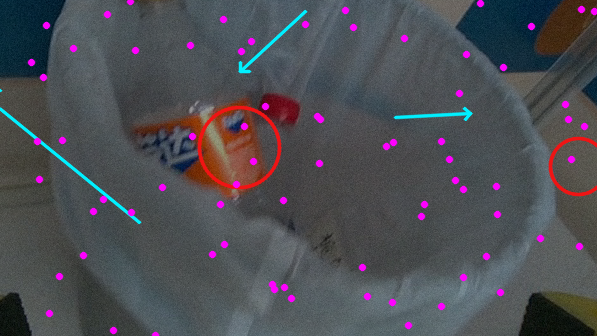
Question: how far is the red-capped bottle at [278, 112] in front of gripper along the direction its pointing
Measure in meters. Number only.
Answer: 0.288

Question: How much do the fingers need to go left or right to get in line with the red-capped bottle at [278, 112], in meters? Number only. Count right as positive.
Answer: +0.008

